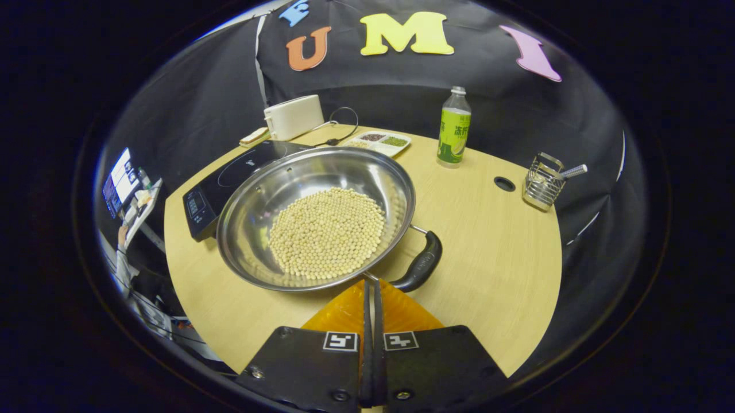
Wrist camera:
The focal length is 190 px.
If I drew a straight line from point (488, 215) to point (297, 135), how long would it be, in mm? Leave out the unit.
654
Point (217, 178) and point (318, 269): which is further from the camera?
point (217, 178)
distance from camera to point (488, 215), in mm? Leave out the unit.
276
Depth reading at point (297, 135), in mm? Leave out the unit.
583
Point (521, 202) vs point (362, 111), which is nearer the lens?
point (521, 202)
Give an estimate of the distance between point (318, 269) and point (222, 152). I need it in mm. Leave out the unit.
1146
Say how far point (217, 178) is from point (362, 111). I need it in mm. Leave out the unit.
592
